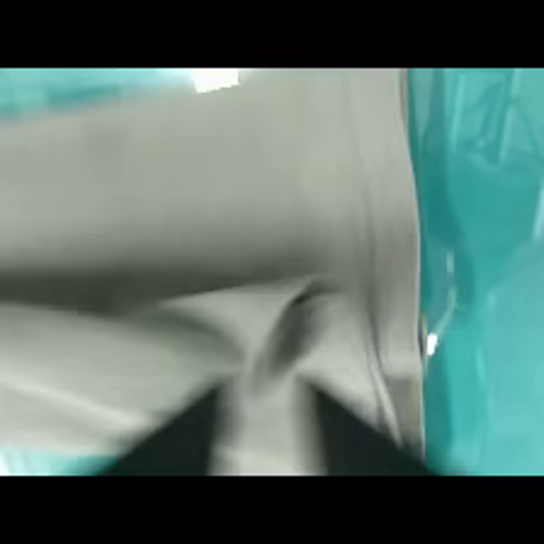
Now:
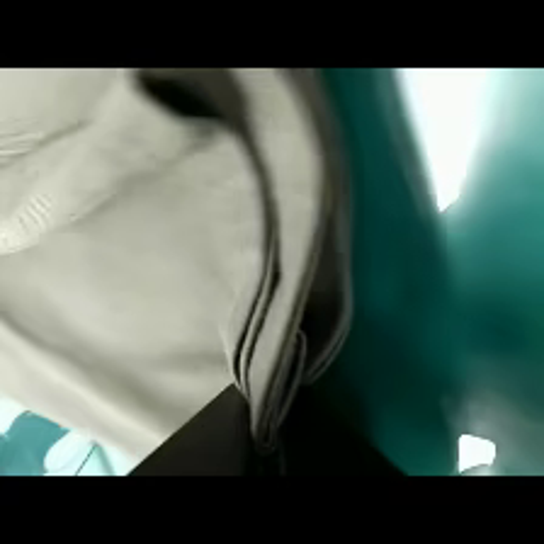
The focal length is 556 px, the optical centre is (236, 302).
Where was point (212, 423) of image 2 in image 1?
on the gripper
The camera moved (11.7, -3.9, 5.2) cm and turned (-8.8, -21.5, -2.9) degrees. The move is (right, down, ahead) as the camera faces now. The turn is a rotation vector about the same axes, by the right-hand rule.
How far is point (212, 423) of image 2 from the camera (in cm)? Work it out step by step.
In image 1: it moves with the camera, so can't triangulate
Depth ≈ 12.5 cm
